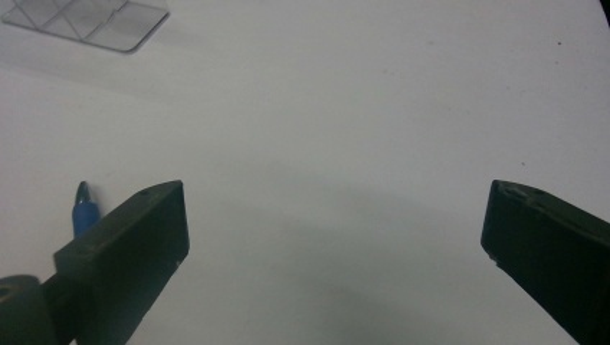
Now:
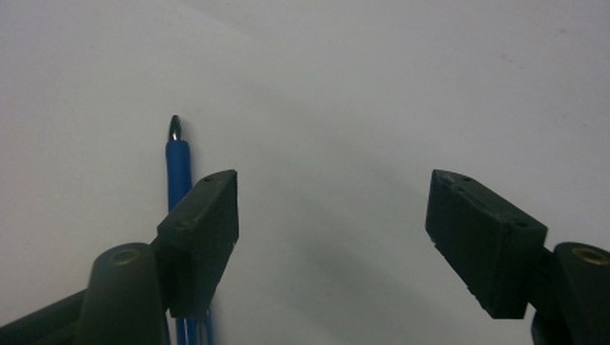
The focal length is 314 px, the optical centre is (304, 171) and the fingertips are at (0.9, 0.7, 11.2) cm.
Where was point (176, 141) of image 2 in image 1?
[82, 204]
